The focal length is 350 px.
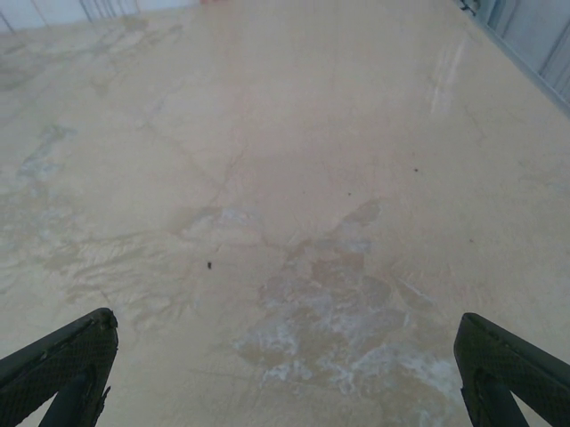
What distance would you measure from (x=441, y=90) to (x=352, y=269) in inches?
6.81

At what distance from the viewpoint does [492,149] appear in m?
0.230

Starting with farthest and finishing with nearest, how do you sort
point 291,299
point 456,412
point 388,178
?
point 388,178
point 291,299
point 456,412

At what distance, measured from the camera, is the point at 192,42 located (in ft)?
1.119

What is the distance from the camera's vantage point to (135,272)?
19.5 cm

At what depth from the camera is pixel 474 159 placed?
0.226m

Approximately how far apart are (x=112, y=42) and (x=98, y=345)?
14.25 inches

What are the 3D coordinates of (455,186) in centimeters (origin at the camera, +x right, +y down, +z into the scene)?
(10.6, -1.5, 21.4)

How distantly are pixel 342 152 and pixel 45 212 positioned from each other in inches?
7.83

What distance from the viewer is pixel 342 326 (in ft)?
0.555

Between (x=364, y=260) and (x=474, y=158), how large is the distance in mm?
107

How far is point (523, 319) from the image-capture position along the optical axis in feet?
0.541

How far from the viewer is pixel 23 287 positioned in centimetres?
19.4

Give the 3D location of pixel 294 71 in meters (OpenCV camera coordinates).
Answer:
(0.010, -0.119, 0.299)

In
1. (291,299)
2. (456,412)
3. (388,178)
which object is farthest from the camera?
(388,178)

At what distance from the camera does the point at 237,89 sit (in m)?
0.290

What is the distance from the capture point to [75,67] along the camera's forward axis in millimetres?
331

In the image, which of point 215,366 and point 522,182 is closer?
point 215,366

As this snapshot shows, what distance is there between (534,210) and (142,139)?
26.3cm

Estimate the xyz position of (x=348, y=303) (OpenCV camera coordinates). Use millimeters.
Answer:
(33, 46, 176)

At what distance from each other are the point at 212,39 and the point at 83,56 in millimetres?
128

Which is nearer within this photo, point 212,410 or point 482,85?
point 212,410

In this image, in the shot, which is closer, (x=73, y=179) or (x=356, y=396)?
(x=356, y=396)
